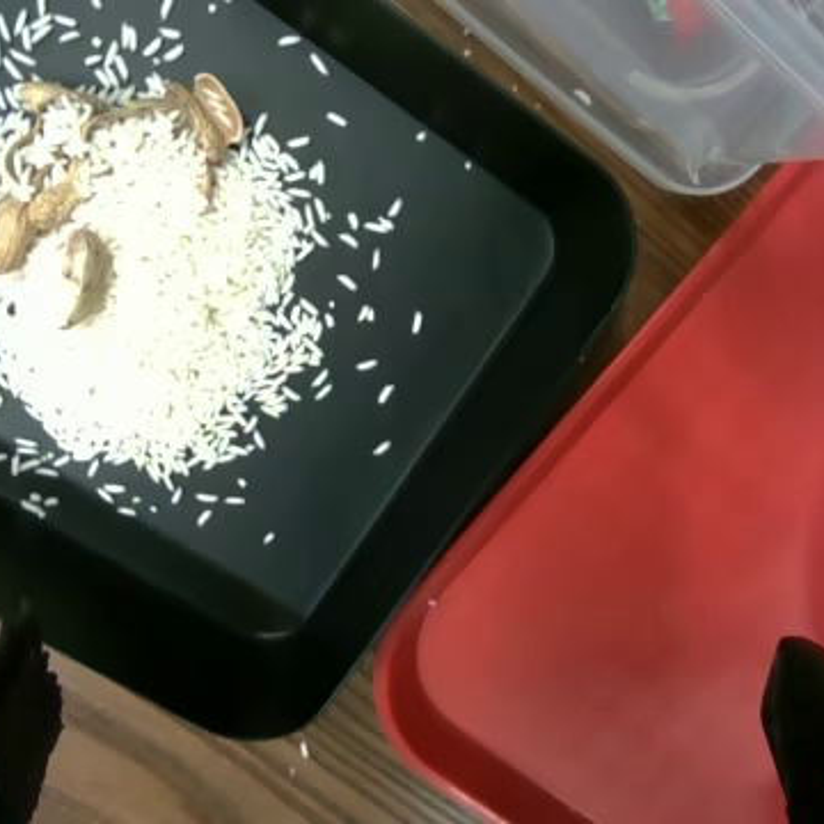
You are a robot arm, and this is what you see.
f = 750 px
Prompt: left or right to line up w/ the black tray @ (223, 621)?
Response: left

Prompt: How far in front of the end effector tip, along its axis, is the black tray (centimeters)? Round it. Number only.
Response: 12

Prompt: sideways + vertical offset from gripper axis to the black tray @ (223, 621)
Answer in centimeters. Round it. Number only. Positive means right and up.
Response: -6, -10

